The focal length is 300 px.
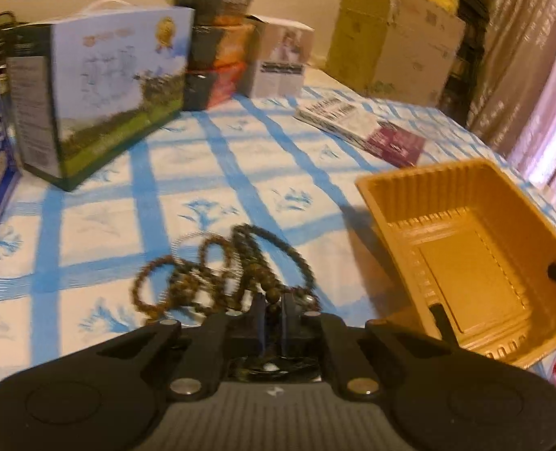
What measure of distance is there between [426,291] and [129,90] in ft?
1.444

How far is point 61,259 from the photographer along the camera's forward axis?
0.769ft

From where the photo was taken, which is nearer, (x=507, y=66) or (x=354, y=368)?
(x=354, y=368)

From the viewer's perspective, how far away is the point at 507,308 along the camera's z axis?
25.7cm

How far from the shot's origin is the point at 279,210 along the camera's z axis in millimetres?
354

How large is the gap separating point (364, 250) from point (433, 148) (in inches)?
19.03

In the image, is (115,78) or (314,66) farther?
(314,66)

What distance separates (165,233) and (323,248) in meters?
0.167

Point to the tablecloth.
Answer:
[242,164]

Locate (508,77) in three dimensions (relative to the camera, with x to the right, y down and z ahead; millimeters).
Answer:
(1403, -900, 1261)

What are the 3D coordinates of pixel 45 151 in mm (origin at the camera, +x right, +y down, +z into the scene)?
(-276, -89, 271)

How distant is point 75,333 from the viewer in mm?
189

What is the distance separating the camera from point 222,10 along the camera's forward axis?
421mm

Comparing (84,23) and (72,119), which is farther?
(72,119)

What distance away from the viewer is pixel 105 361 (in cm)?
6.1

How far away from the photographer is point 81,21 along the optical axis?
203mm

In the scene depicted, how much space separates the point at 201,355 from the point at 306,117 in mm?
565

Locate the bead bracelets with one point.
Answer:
(218, 271)

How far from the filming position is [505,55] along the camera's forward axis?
123.1 centimetres
